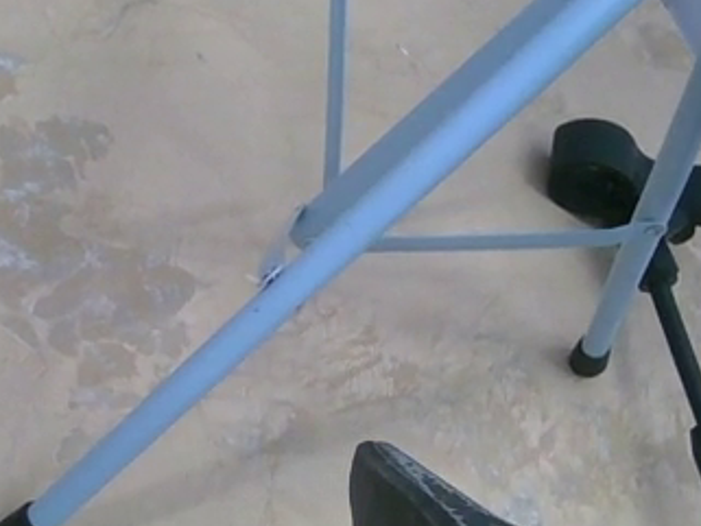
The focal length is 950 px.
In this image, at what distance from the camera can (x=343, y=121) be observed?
1.804 feet

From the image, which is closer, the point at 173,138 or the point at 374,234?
the point at 374,234

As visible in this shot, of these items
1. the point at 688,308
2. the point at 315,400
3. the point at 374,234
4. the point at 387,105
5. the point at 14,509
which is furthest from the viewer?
the point at 688,308

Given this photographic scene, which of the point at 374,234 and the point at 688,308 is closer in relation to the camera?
the point at 374,234

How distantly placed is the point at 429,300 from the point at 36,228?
21.8cm

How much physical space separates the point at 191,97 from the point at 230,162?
41mm

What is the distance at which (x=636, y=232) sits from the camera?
1.473ft

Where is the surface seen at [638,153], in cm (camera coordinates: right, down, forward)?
(16.7, -6.4, 60.7)

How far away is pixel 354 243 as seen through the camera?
296 millimetres

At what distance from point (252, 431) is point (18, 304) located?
121mm

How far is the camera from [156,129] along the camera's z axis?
0.470 m

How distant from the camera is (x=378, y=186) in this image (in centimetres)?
29.4

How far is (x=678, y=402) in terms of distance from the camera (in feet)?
1.972

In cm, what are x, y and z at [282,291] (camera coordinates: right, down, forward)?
(-2.2, 0.9, 29.9)

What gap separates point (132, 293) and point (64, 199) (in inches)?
2.13

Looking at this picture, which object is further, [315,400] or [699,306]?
[699,306]

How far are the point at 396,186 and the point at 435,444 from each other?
0.744ft

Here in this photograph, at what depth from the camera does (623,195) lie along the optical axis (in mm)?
607

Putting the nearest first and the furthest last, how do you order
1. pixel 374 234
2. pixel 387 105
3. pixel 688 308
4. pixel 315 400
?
pixel 374 234
pixel 315 400
pixel 387 105
pixel 688 308

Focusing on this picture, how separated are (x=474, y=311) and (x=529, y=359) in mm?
41

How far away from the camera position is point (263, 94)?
519 mm

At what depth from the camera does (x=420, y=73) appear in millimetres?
599

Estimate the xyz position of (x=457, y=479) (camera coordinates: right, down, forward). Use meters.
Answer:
(0.051, 0.108, 0.485)
